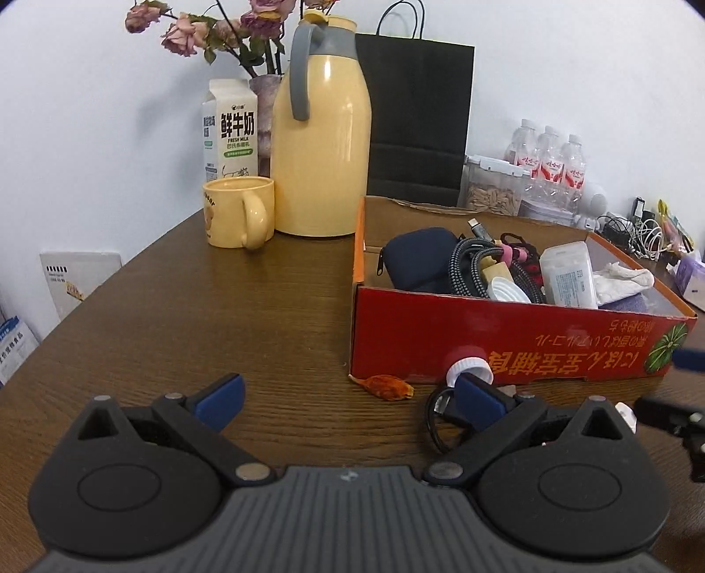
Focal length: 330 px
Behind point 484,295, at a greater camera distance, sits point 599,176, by 38.8 cm.
